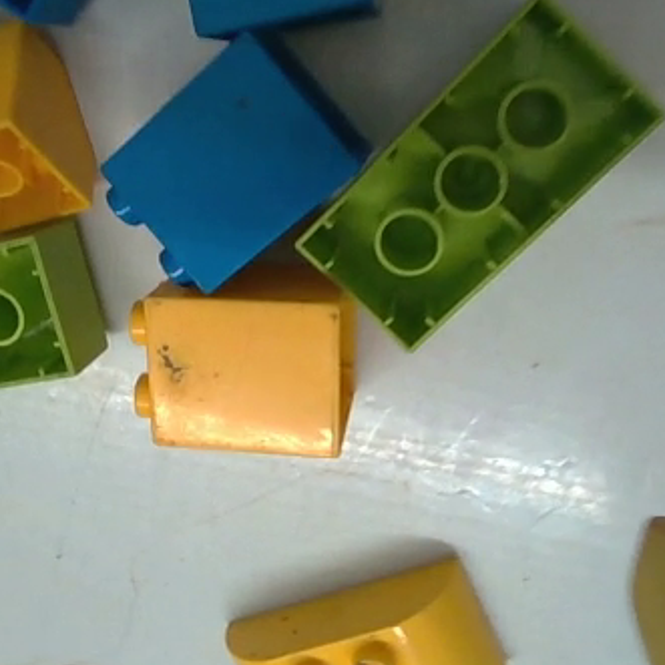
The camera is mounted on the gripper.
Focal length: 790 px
**If the wrist turned the camera away from the green lego at (533, 123), would it be turning right or left?**
left

**To slide the yellow lego at (390, 663) horizontally in the image until it touches the green lego at (533, 123), which way does the yellow lego at (390, 663) move, left or right?**
right

